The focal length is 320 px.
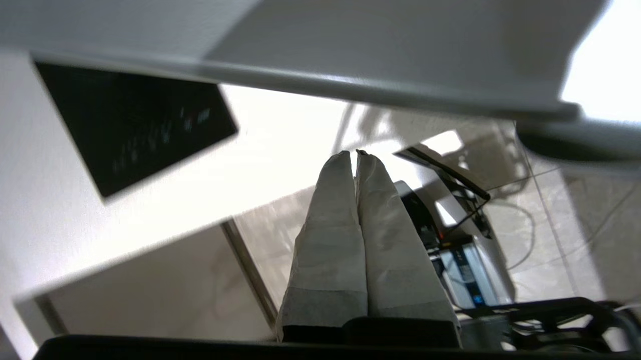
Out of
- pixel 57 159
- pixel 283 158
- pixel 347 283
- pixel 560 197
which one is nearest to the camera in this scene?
pixel 347 283

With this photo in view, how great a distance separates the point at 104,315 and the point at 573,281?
1.52 meters

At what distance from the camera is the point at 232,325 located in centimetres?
146.1

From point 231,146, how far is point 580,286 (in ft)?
4.08

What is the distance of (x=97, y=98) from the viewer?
47.3 centimetres

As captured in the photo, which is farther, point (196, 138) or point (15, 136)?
point (15, 136)

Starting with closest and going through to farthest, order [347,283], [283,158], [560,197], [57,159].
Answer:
[347,283] < [283,158] < [57,159] < [560,197]

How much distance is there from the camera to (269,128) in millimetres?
398

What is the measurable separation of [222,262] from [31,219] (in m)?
0.88

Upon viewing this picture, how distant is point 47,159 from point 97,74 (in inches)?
8.76

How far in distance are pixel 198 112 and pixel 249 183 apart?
0.11m

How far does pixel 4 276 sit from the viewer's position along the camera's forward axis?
2.371ft

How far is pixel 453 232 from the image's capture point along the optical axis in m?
0.94

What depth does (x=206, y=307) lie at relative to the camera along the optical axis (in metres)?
1.34

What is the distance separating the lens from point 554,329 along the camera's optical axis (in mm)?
371

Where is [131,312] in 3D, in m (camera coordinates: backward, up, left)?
(-1.056, -0.441, 0.635)

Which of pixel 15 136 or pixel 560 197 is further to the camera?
pixel 560 197

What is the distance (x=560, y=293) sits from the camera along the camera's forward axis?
3.588 ft

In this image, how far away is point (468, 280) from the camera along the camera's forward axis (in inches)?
35.80

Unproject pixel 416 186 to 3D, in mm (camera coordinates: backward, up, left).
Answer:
(-963, -20, -282)

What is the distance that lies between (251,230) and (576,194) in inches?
48.93

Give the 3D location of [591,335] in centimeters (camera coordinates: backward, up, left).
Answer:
(-35.1, -17.2, -29.7)

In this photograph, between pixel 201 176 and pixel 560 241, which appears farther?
pixel 560 241
